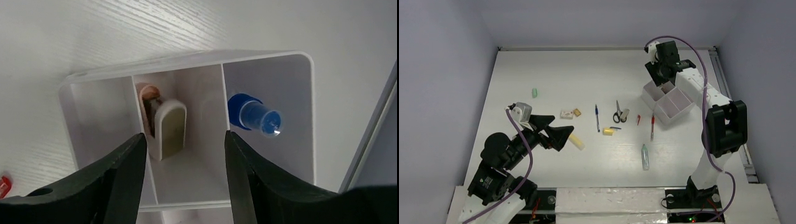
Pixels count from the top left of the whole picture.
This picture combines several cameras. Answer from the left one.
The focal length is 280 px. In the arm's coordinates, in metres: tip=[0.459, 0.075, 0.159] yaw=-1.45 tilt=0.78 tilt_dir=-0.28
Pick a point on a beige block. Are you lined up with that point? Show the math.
Beige block: pixel (166, 128)
Spot straight below the gripper: (160, 117)
Offset right in the image ≈ 0.005 m
Offset up in the image ≈ -0.011 m
Image right, in the arm's axes = (cos(yaw), sin(yaw)) = (cos(-1.45), sin(-1.45)) = (0.121, -0.993)
Image up, in the arm's axes = (-sin(yaw), cos(yaw)) = (0.993, 0.121)
Move = offset right × image right + offset up × image up = 0.005 × (0.121, -0.993) + (-0.011) × (0.993, 0.121) = (-0.010, -0.006) m
Goal = tip + move = (0.459, 0.075) + (-0.010, -0.006) = (0.449, 0.069) m
Length of the move = √((-0.010)² + (-0.006)²) = 0.012 m
Lined up (within 0.02 m)? 0.012 < 0.02, so yes
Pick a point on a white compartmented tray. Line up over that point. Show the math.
White compartmented tray: pixel (266, 55)
Spot straight below the gripper: (160, 117)
Offset right in the image ≈ 0.049 m
Offset up in the image ≈ 0.042 m
Image right, in the arm's axes = (cos(yaw), sin(yaw)) = (cos(-1.45), sin(-1.45)) = (0.121, -0.993)
Image up, in the arm's axes = (-sin(yaw), cos(yaw)) = (0.993, 0.121)
Move = offset right × image right + offset up × image up = 0.049 × (0.121, -0.993) + 0.042 × (0.993, 0.121) = (0.048, -0.044) m
Goal = tip + move = (0.459, 0.075) + (0.048, -0.044) = (0.507, 0.031) m
Length of the move = √(0.048² + (-0.044)²) = 0.065 m
Lined up to begin with (within 0.02 m)? 0.065 ≥ 0.02, so no
